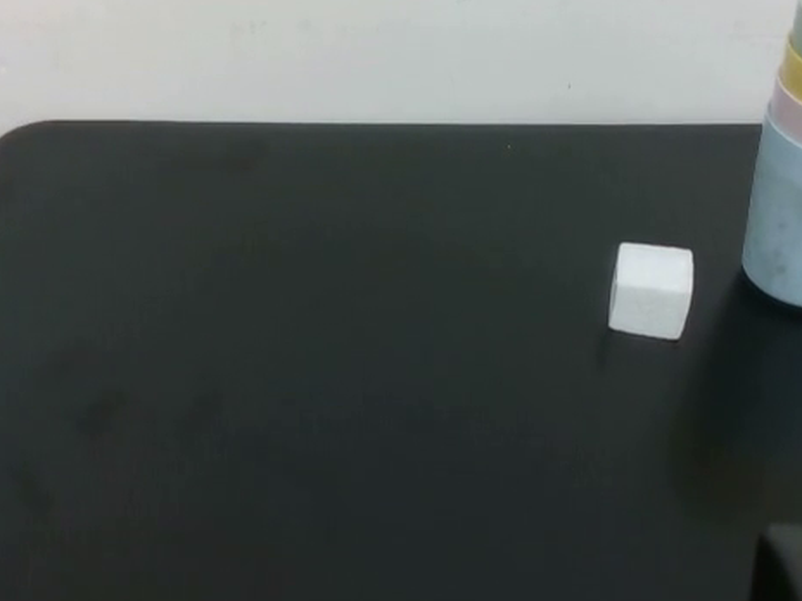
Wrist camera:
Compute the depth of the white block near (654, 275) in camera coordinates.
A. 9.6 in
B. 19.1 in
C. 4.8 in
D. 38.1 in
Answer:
B.
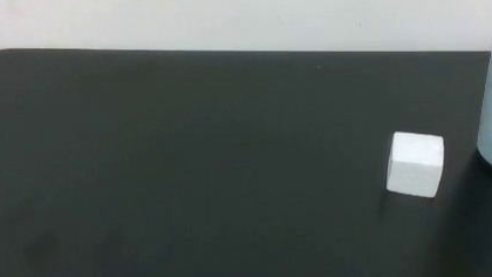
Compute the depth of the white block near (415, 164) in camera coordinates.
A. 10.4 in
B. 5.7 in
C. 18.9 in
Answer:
C.
